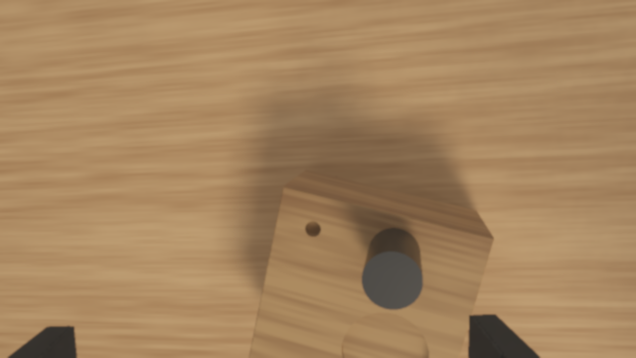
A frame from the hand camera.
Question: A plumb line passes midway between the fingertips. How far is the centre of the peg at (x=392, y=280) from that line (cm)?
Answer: 3.1

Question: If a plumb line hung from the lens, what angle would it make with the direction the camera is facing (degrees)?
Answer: 13

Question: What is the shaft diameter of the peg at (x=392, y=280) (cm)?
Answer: 2.3

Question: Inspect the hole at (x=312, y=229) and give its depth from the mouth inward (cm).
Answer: 0.5

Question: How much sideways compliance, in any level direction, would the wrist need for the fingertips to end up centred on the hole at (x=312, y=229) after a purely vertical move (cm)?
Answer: 1.0

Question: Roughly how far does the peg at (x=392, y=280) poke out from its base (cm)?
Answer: 3.5

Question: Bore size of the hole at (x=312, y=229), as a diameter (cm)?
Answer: 0.7

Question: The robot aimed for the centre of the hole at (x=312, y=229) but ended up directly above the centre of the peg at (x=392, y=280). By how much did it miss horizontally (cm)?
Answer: 3.8

